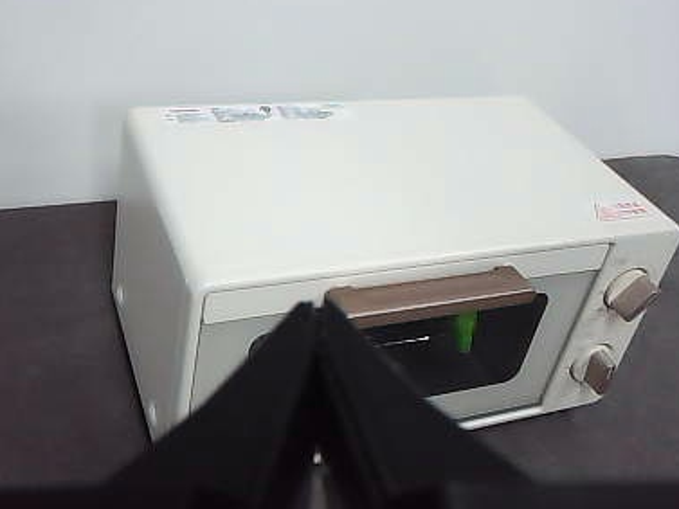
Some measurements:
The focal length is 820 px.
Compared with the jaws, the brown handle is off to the right.
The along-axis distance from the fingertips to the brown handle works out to 0.327 metres.
